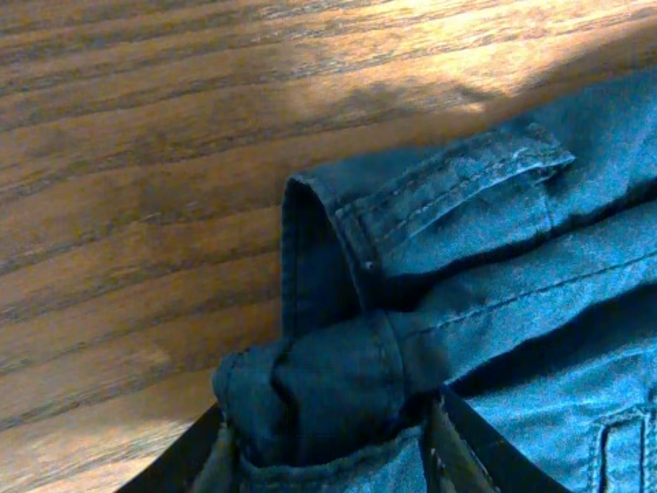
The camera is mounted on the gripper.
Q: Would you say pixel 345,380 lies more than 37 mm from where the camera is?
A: Yes
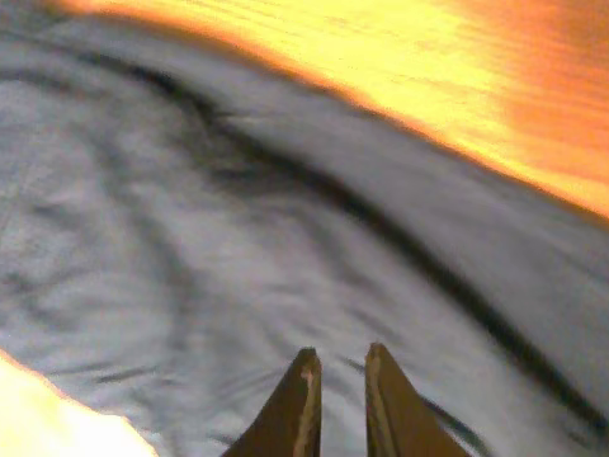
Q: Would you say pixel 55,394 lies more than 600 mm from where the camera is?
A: No
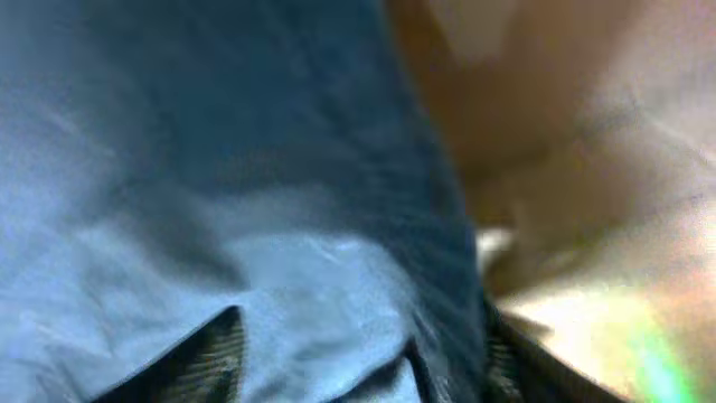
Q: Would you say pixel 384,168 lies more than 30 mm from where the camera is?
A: Yes
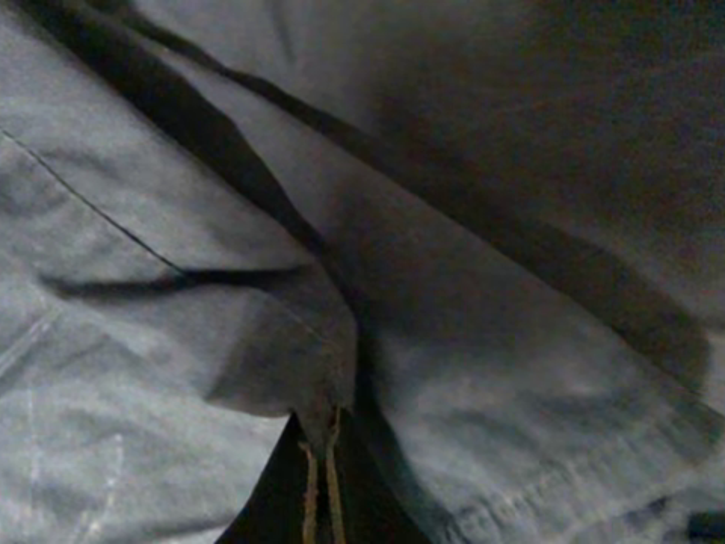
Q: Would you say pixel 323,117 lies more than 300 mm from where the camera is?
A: No
